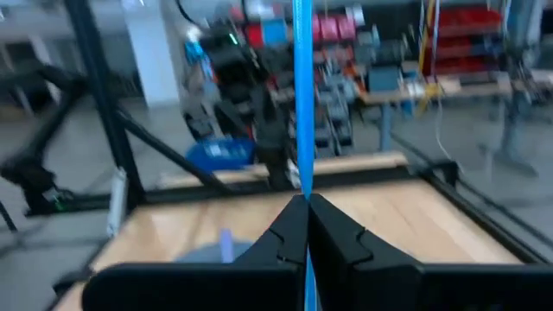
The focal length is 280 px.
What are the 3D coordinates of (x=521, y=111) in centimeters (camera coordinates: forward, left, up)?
(239.4, -211.1, 39.9)

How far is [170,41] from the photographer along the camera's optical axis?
4.890 meters

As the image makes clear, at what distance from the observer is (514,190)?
212.1 centimetres

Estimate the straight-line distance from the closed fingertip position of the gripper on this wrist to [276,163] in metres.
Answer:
0.567

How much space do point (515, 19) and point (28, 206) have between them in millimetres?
5547

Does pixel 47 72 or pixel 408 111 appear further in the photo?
pixel 408 111

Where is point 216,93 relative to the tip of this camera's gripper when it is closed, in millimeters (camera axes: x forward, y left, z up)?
(316, 103, 115)

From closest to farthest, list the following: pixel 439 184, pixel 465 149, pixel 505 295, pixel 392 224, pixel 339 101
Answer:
pixel 505 295
pixel 392 224
pixel 439 184
pixel 339 101
pixel 465 149

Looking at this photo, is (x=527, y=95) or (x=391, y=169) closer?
(x=391, y=169)

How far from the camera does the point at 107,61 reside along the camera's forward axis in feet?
1.932

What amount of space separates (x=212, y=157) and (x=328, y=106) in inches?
40.74

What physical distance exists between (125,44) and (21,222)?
11.604ft

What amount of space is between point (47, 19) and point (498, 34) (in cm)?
654.3

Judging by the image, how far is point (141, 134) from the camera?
63.1 centimetres

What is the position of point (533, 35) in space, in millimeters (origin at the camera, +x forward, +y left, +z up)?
(3859, -3559, 1686)

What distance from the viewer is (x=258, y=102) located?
0.415m

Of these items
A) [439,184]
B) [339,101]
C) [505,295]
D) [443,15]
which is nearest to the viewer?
[505,295]

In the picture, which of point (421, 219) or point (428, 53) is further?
point (428, 53)

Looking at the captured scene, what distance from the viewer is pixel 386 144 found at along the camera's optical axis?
8.613ft

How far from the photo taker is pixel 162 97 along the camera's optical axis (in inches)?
200.91

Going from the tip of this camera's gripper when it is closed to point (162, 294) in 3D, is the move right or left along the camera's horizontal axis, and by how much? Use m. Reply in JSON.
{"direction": "left", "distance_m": 0.025}

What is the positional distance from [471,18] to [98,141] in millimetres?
5623

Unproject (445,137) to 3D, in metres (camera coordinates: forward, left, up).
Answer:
(3.299, -1.994, 0.230)

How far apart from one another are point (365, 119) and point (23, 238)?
392.7 centimetres

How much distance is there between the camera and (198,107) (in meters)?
0.427

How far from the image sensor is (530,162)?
247.1 centimetres

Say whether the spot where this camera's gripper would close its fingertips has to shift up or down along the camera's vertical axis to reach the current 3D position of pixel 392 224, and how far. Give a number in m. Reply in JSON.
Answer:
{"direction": "down", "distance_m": 0.112}
